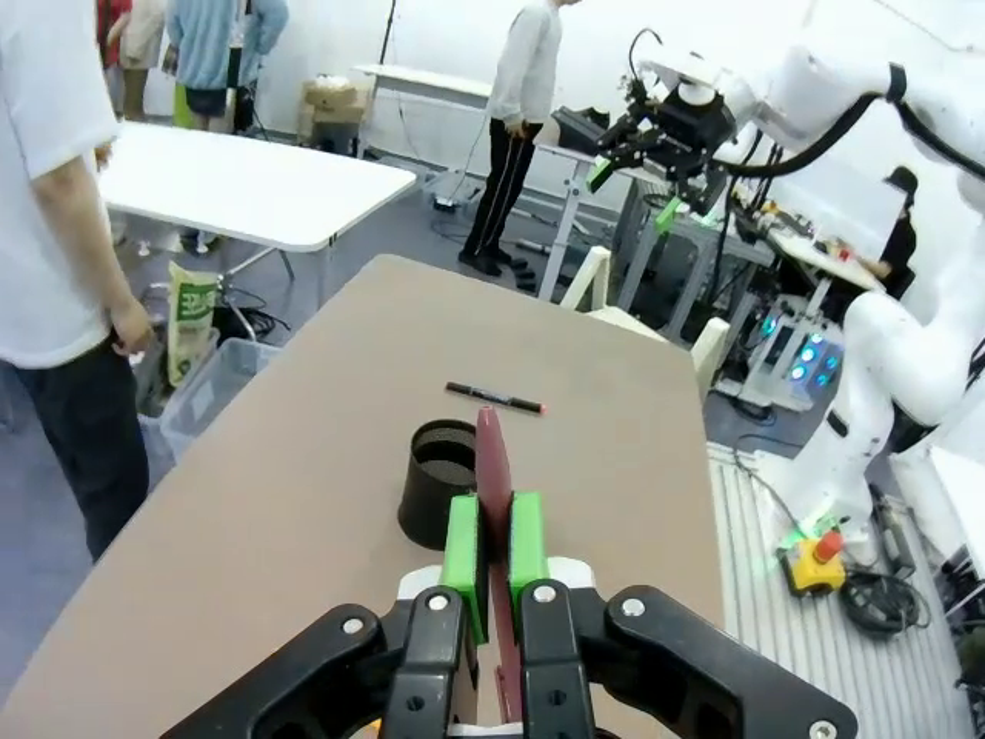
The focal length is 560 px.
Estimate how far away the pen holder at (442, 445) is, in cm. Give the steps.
True size ≈ 12.5 cm
Edges: (428, 547), (451, 421)
Apparent size = √((451 − 428)² + (547 − 421)²) = 128 px
Distance from the camera = focal length × true size / apparent size = 560 × 12.5 / 128 = 54.7 cm
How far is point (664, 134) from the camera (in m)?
0.553
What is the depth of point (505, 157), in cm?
257.7
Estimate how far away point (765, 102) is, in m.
0.533
